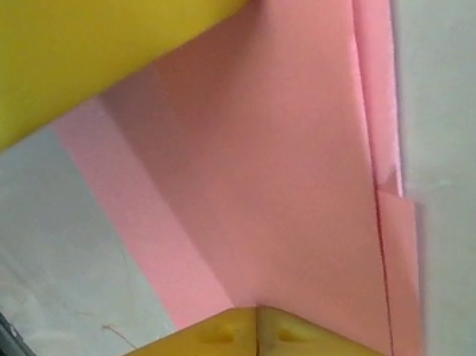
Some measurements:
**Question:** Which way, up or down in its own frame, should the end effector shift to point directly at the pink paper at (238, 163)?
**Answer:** up

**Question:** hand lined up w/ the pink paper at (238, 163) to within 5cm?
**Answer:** yes

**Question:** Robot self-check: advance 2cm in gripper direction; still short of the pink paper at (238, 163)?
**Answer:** no

